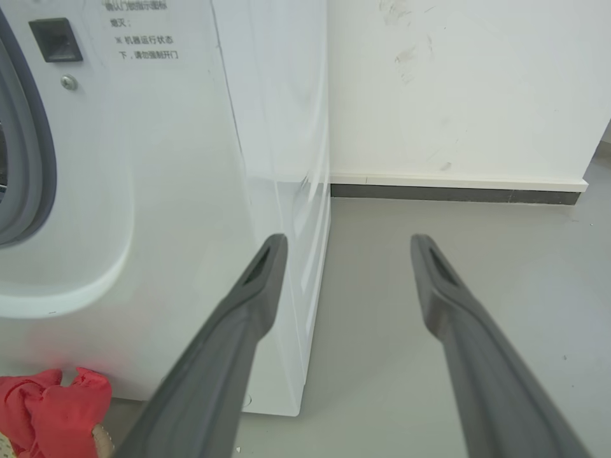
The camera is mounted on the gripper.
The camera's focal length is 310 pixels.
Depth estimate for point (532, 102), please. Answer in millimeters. 651 mm
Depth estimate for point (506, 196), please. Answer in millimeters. 798 mm
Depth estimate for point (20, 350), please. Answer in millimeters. 418 mm
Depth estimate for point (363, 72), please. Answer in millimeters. 700 mm
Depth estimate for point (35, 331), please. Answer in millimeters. 374 mm
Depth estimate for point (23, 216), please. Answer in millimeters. 281 mm
